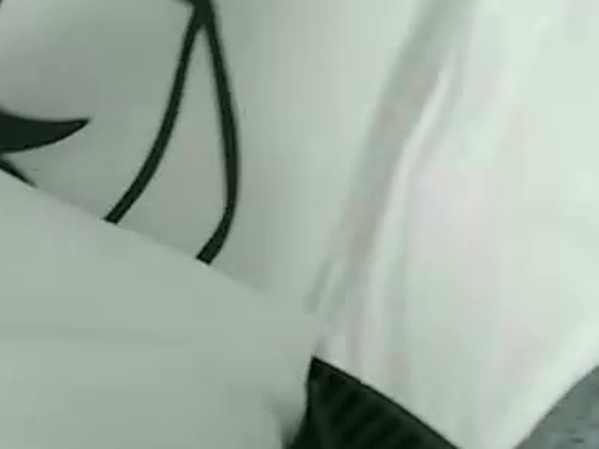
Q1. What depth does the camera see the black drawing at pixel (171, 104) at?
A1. Relative to the camera, the black drawing at pixel (171, 104) sits at a depth of 19.1 cm.

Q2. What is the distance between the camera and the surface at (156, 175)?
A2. The surface at (156, 175) sits 19.7 cm from the camera.

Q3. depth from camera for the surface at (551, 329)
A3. Seen from the camera, the surface at (551, 329) lies at a depth of 18.9 cm.

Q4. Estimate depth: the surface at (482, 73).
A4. Along the camera's viewing axis, the surface at (482, 73) is 17.0 cm out.

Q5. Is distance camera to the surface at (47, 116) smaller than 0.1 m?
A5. no

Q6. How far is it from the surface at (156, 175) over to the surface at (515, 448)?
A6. distance from the surface at (156, 175) to the surface at (515, 448) is roughly 10.4 cm

